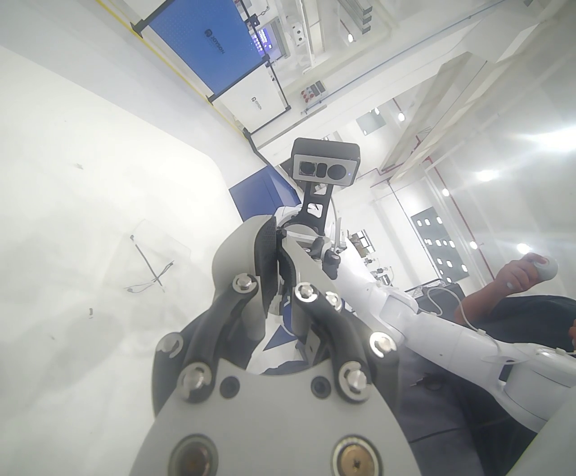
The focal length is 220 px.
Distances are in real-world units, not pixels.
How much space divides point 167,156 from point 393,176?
339.14 inches

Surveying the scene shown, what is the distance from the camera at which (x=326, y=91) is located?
4.161 meters

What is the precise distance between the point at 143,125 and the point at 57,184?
0.282 metres

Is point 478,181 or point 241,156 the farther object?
point 478,181

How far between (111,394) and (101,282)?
126 millimetres

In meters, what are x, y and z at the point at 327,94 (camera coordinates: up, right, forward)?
(2.816, 0.945, 4.170)

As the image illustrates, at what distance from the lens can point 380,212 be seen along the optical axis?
745.3 cm

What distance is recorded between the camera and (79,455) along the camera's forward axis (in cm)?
16.2

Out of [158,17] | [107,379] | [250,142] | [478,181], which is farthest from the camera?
[478,181]

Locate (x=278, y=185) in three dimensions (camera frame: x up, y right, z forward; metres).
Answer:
(0.209, -0.004, 0.862)

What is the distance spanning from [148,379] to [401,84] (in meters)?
5.847

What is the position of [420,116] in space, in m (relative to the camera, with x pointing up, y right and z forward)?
(3.454, 4.000, 5.927)

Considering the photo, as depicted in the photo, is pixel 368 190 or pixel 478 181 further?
pixel 368 190

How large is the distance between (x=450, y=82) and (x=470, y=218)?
3.756 meters

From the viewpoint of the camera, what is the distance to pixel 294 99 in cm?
432.5

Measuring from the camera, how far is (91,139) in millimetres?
328

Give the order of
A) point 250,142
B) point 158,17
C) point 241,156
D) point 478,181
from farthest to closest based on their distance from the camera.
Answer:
point 478,181, point 250,142, point 241,156, point 158,17

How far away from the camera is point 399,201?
728.9cm

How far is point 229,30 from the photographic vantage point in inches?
101.01

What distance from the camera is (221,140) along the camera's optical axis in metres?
3.126

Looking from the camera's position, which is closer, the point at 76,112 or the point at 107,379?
the point at 107,379

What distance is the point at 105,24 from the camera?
65.63 inches

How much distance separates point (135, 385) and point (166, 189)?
35.3 cm
